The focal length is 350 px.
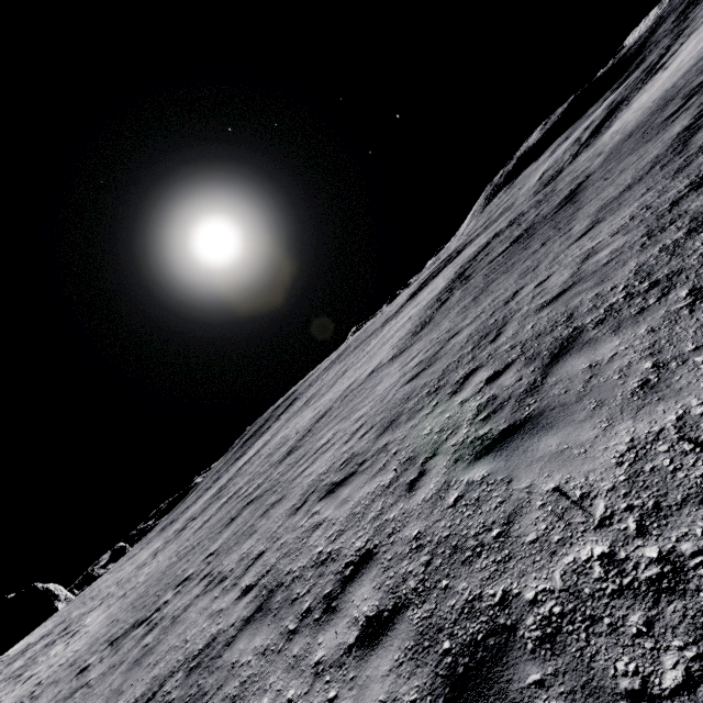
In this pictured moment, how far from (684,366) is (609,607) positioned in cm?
227

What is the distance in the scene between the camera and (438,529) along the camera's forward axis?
370 cm

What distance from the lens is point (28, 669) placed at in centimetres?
2206

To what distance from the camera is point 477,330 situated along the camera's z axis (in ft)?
30.5

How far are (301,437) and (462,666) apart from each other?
54.5ft

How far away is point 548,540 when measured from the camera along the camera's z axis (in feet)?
8.75

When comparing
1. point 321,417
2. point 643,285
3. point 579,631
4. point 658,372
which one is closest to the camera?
point 579,631

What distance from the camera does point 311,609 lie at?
425 centimetres

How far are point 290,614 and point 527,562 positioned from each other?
3.33 metres

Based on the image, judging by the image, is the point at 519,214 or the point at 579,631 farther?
the point at 519,214

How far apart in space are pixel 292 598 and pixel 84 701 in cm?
785

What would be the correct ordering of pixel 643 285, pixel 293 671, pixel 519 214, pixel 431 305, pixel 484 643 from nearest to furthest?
pixel 484 643 → pixel 293 671 → pixel 643 285 → pixel 431 305 → pixel 519 214

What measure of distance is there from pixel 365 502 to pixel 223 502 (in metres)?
19.3

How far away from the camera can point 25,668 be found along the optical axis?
77.7 ft

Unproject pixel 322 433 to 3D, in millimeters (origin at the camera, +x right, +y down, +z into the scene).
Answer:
(-1185, 3332, 14312)

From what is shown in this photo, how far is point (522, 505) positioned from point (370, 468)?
3.87 m

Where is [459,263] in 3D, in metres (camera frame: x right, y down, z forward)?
(8.68, -7.09, 28.20)

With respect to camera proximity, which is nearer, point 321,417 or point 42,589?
point 321,417

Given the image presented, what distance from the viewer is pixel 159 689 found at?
560 centimetres

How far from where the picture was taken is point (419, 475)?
5.04 meters

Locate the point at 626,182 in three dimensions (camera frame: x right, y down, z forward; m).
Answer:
(8.26, -5.06, 10.55)

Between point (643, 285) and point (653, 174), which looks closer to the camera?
point (643, 285)

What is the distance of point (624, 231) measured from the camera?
732cm
